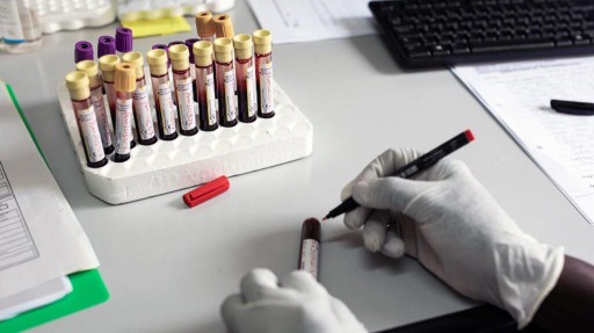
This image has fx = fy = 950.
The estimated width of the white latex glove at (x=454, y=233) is 8.2 cm.
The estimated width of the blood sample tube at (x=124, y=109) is 1.3 cm.
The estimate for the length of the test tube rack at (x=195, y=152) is 21.5 cm.
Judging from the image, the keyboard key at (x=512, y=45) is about 9.4 cm long.
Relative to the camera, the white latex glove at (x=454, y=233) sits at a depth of 78.4 cm.
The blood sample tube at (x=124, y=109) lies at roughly 84.0 cm from the camera.
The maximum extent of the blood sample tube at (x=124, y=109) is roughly 8.6 cm.
